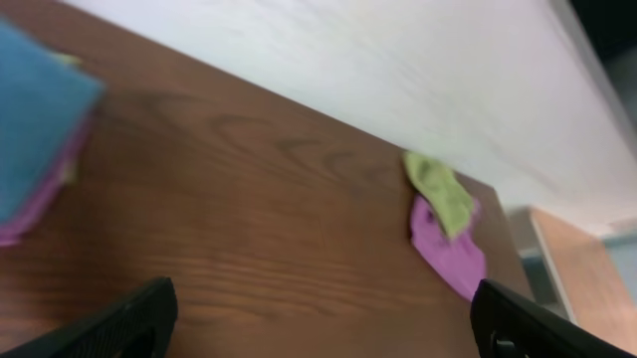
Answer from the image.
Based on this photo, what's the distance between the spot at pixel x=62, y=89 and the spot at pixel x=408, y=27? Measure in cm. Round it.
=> 44 centimeters.
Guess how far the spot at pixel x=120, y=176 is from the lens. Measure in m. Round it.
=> 0.34 meters.
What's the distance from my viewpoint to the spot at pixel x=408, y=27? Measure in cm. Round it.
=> 49 centimeters.
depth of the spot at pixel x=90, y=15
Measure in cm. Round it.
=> 38 centimeters.
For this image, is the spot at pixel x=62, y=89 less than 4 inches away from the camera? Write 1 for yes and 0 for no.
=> 0
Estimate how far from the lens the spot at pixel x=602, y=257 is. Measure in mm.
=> 1780 millimeters.
